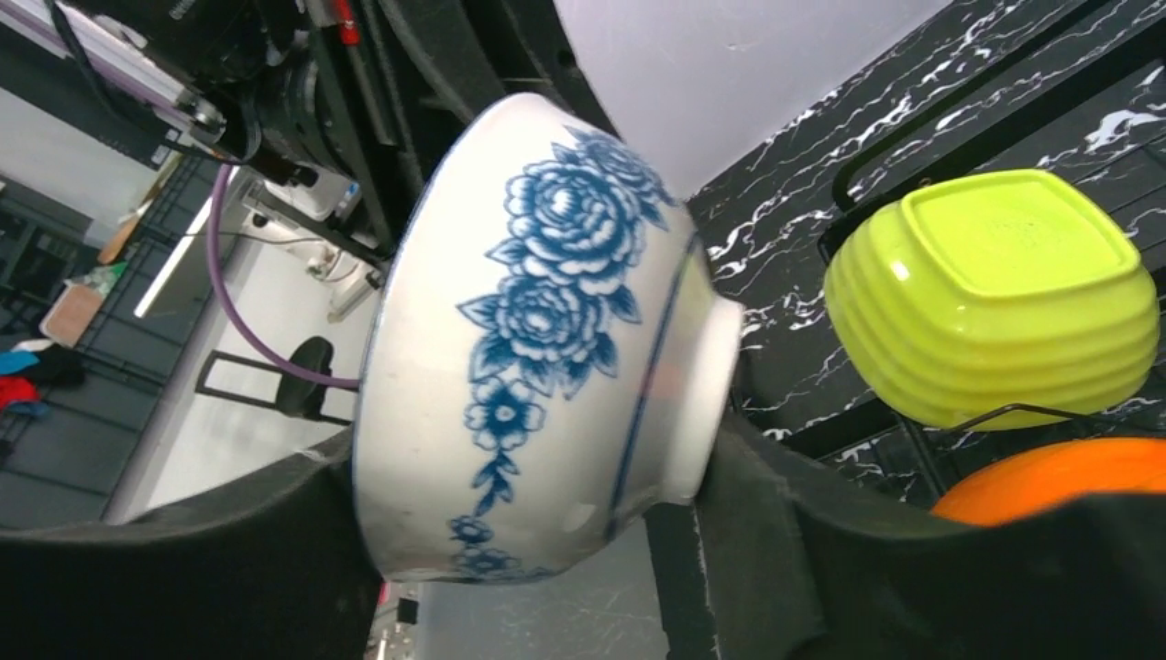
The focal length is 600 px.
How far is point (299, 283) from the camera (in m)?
2.584
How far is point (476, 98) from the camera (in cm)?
16.1
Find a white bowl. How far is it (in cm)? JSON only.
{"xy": [552, 356], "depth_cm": 9.3}
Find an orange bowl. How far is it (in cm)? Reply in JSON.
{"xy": [1055, 473], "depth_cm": 15.9}
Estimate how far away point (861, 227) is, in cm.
23.9
